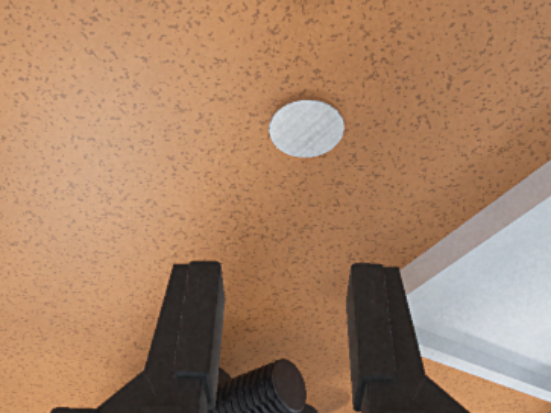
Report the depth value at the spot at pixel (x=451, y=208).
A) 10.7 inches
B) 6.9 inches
B
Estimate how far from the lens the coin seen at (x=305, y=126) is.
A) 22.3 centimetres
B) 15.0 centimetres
B
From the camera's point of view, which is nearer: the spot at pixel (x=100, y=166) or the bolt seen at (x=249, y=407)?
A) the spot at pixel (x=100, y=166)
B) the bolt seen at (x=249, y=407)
A
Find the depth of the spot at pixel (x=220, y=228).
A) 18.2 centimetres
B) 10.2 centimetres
A
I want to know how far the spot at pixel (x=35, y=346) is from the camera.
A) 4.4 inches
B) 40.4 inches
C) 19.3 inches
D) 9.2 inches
D
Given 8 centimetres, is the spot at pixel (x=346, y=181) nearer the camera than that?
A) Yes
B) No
B
